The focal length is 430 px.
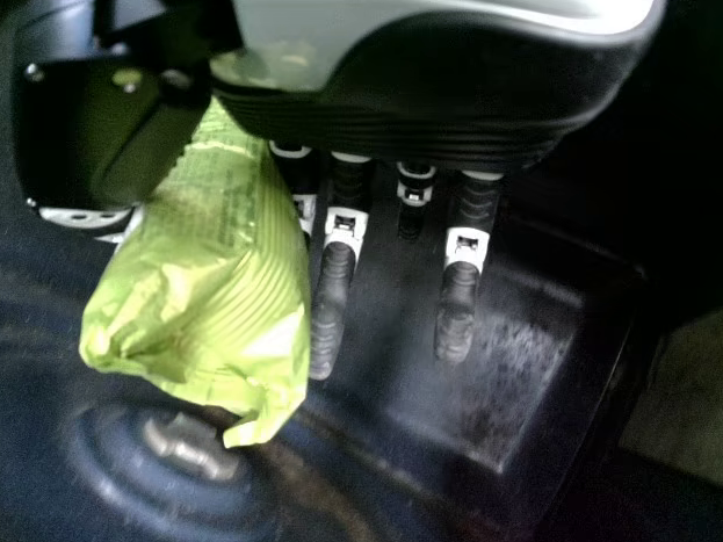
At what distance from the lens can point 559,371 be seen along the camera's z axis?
25.4 centimetres

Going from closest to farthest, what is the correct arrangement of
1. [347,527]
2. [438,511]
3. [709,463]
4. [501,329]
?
1. [709,463]
2. [347,527]
3. [438,511]
4. [501,329]

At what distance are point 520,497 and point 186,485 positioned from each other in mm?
197

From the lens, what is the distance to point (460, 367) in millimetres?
275

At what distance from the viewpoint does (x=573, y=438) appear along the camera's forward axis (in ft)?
0.73

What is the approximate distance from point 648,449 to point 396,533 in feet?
0.38

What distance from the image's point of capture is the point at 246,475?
6.06 inches

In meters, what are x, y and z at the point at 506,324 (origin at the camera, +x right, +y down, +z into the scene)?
(0.097, 0.037, 0.274)

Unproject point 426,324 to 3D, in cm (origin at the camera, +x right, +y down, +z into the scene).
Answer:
(4.4, 3.7, 28.9)

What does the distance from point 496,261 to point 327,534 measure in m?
0.20

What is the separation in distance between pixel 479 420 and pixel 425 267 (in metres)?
0.11

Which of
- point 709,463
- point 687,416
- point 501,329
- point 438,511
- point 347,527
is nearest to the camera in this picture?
point 709,463

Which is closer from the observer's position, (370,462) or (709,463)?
(709,463)

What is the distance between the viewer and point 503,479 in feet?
0.80

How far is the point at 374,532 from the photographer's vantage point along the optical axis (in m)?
0.17

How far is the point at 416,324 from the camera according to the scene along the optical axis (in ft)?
0.95

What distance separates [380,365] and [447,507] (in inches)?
4.17

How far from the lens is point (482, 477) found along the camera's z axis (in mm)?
247

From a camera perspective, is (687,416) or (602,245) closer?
(687,416)

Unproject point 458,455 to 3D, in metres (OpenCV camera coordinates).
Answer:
(0.062, 0.121, 0.257)

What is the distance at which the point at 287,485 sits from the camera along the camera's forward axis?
17.5cm

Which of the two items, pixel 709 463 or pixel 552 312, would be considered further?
pixel 552 312

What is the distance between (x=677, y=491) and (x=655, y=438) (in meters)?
0.04
